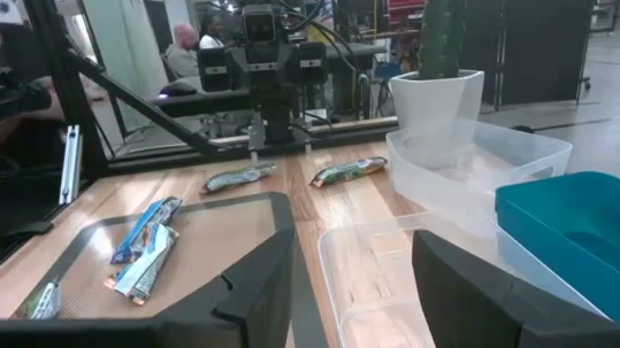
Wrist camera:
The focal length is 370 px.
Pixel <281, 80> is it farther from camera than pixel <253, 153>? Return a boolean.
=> false
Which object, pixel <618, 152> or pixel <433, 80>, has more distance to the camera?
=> Of pixel <618, 152> and pixel <433, 80>, the one with the larger depth is pixel <618, 152>.
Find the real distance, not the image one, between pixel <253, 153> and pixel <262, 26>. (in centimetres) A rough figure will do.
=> The straight-line distance between pixel <253, 153> and pixel <262, 26> is 25 centimeters.
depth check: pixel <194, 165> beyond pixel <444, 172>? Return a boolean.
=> true
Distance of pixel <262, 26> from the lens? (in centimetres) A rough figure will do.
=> From where the picture was taken, pixel <262, 26> is about 55 centimeters away.
